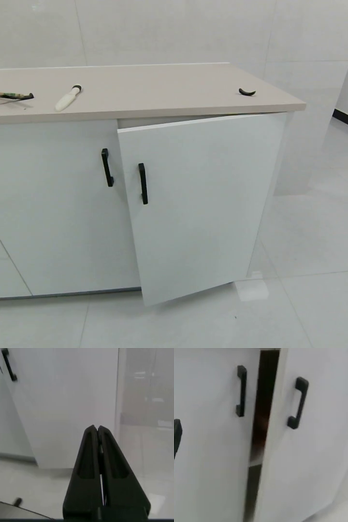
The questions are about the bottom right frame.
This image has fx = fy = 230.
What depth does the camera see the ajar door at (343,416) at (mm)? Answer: 604 millimeters.
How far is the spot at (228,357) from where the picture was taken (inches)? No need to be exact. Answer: 16 inches.
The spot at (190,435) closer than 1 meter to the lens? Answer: Yes.
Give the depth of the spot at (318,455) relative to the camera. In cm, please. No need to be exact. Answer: 64 centimeters.
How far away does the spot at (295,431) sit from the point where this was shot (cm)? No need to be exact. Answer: 50 centimeters.
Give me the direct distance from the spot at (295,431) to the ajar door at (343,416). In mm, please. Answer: 178 millimeters.
